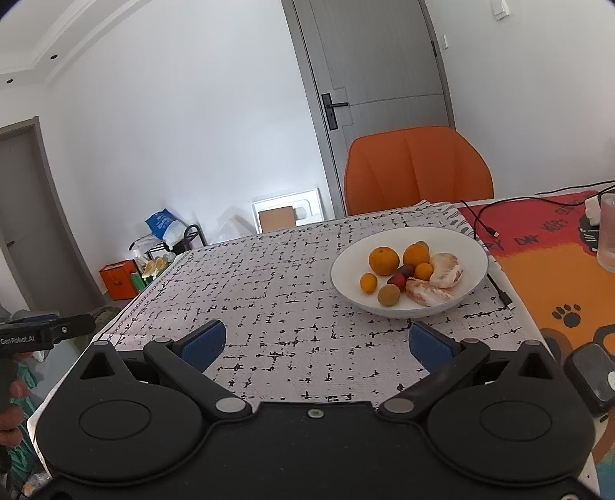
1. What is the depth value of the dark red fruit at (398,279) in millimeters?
The dark red fruit at (398,279) sits about 342 millimetres away.
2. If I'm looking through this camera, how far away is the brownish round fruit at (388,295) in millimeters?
Looks like 325 millimetres.
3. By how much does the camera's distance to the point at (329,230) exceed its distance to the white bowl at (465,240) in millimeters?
Looks like 240 millimetres.
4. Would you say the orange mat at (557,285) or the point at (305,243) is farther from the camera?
My answer is the point at (305,243).
